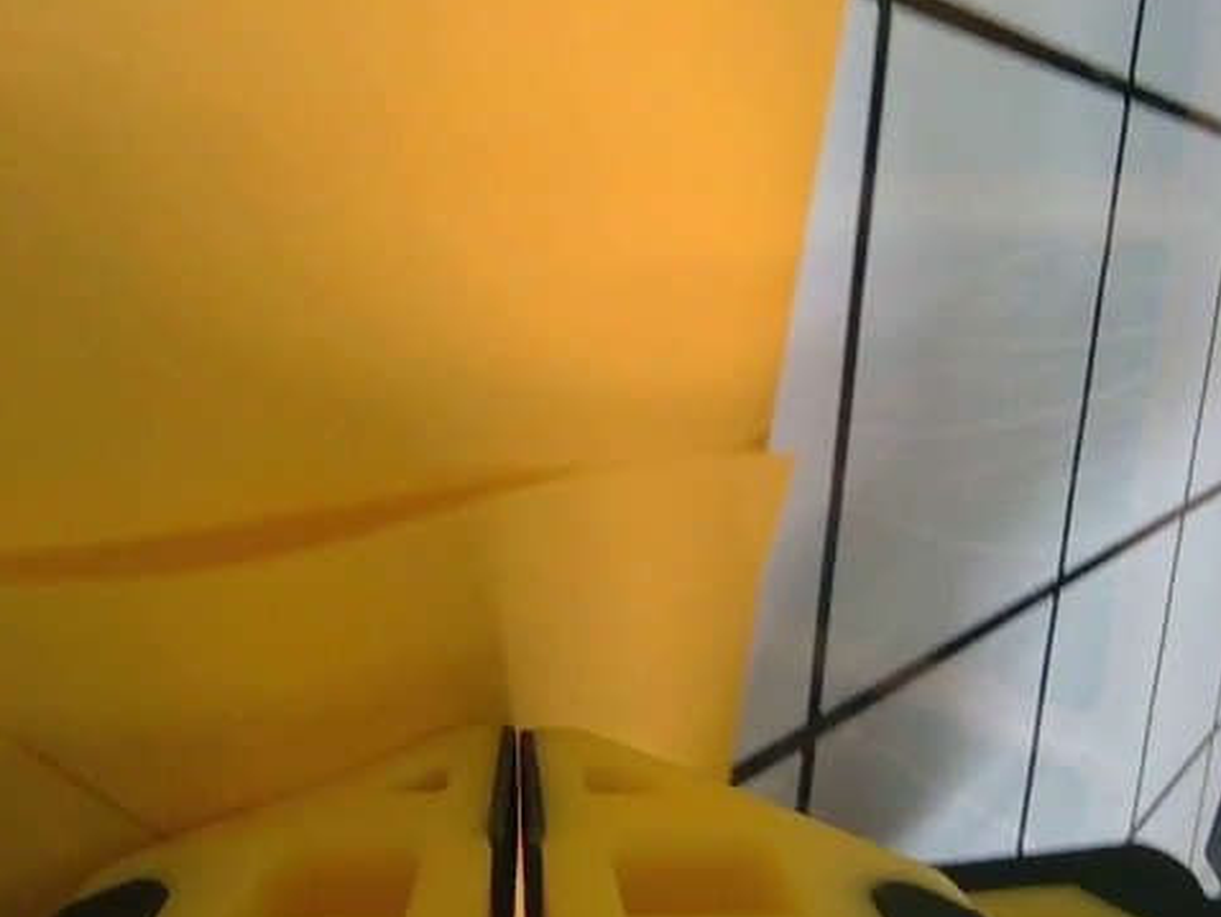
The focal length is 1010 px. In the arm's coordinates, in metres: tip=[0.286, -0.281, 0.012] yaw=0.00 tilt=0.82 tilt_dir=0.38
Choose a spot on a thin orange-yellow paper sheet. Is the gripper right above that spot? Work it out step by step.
Thin orange-yellow paper sheet: pixel (261, 200)
Where the gripper would land: (486, 755)
Error right in the picture ≈ -0.022 m
Error up in the picture ≈ 0.052 m
Picture right, in the arm's axes = (cos(yaw), sin(yaw)) = (cos(0.00), sin(0.00)) = (1.000, 0.000)
Picture up, in the arm's axes = (-sin(yaw), cos(yaw)) = (0.000, 1.000)
Move = error right × picture right + error up × picture up = -0.022 × (1.000, 0.000) + 0.052 × (0.000, 1.000) = (-0.022, 0.052) m
Target = tip + move = (0.286, -0.281) + (-0.022, 0.052) = (0.264, -0.229) m
Distance to move = √((-0.022)² + 0.052²) = 0.056 m
Lined up (within 0.02 m)? 0.056 ≥ 0.02, so no
